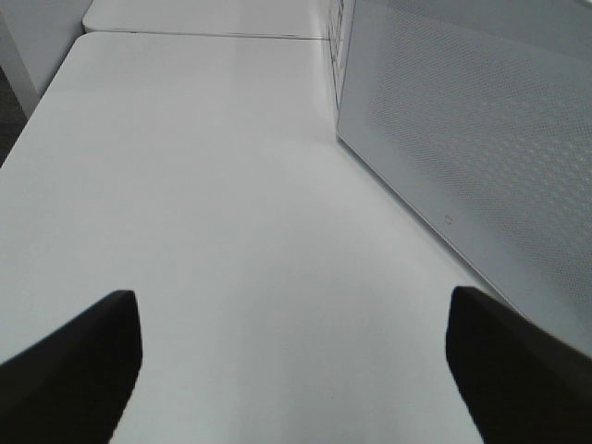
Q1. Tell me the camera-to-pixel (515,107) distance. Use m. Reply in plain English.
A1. Maybe 0.316 m.

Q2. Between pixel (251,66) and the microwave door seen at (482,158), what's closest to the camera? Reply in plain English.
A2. Looks like the microwave door seen at (482,158).

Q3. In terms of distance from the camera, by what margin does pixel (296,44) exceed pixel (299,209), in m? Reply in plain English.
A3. Roughly 0.211 m farther from the camera.

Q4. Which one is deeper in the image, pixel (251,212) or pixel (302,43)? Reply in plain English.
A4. I think pixel (302,43).

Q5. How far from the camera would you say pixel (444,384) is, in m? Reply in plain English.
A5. Somewhere near 0.342 m.

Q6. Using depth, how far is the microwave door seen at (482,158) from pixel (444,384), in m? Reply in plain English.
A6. About 0.174 m.

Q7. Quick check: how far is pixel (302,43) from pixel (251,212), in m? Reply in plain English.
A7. About 0.332 m.

